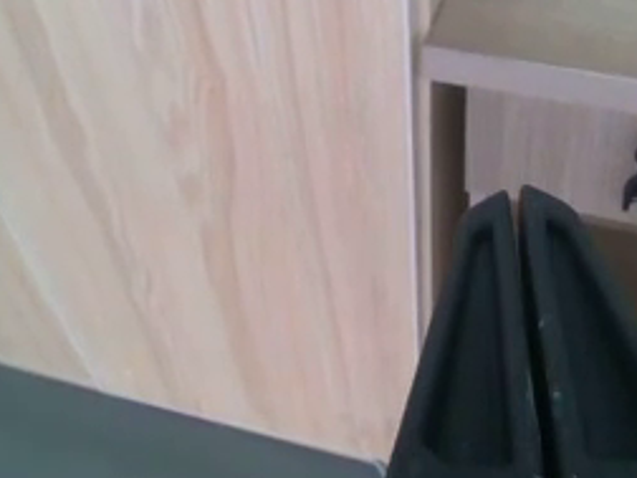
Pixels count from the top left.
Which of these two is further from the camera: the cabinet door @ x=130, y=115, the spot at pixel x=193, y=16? the cabinet door @ x=130, y=115
